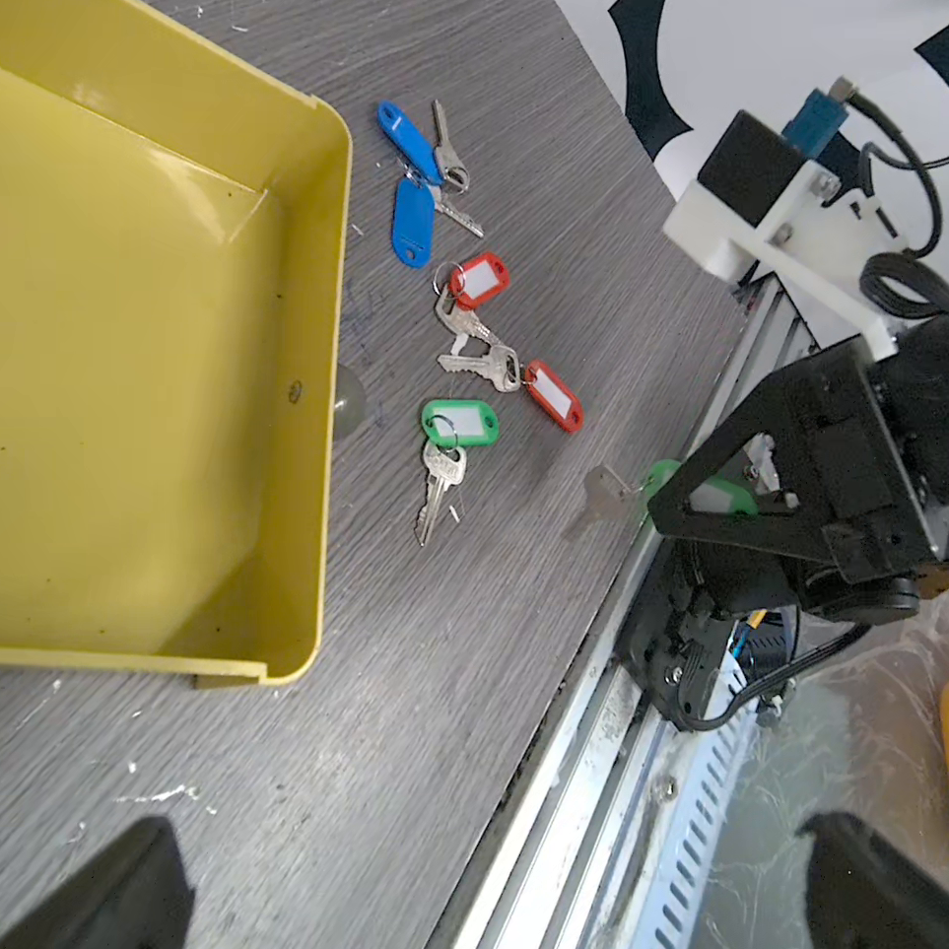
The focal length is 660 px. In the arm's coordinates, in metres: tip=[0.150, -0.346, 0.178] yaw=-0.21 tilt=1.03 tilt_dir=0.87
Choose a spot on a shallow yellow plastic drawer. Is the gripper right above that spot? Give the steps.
Shallow yellow plastic drawer: pixel (322, 321)
Going straight down, the gripper lands at: (173, 808)
Error right in the image ≈ 0.012 m
Error up in the image ≈ 0.153 m
Image right, in the arm's axes = (cos(yaw), sin(yaw)) = (cos(-0.21), sin(-0.21)) = (0.978, -0.208)
Image up, in the arm's axes = (-sin(yaw), cos(yaw)) = (0.208, 0.978)
Move = error right × image right + error up × image up = 0.012 × (0.978, -0.208) + 0.153 × (0.208, 0.978) = (0.044, 0.147) m
Goal = tip + move = (0.150, -0.346) + (0.044, 0.147) = (0.194, -0.199) m
Distance to move = √(0.044² + 0.147²) = 0.153 m
Lined up (within 0.02 m)? 0.153 ≥ 0.02, so no
